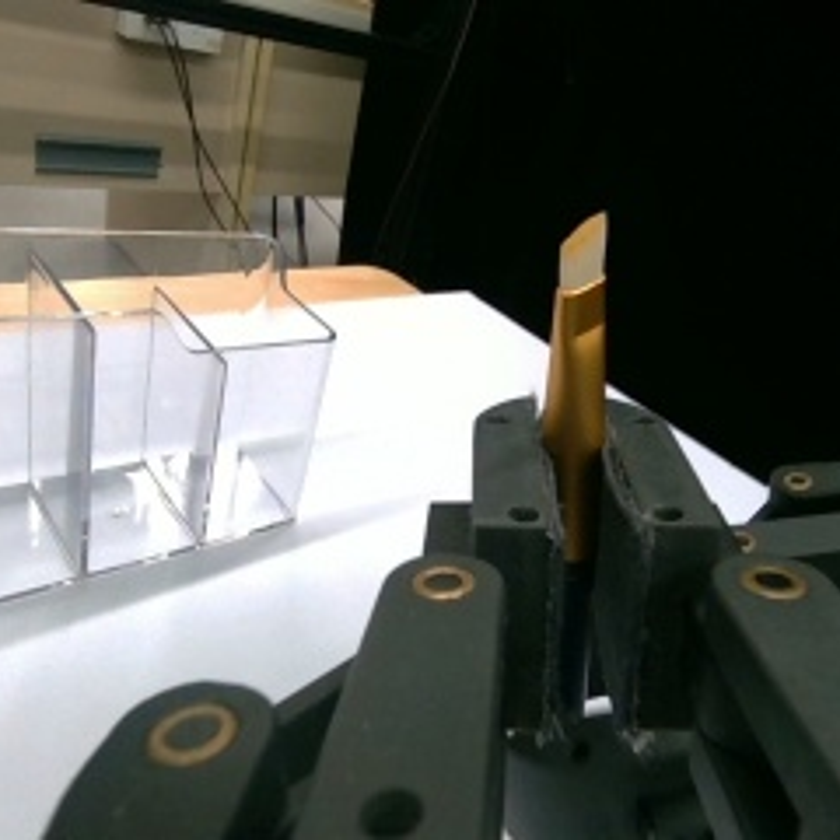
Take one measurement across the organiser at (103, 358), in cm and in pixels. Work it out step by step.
Real size ≈ 11.3 cm
Edge pixels: (89, 233), (130, 563)
Apparent size = sqrt((130 - 89)^2 + (563 - 233)^2) = 333 px
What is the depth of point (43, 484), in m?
0.23
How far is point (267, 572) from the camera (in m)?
0.28
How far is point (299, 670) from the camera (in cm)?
24.9
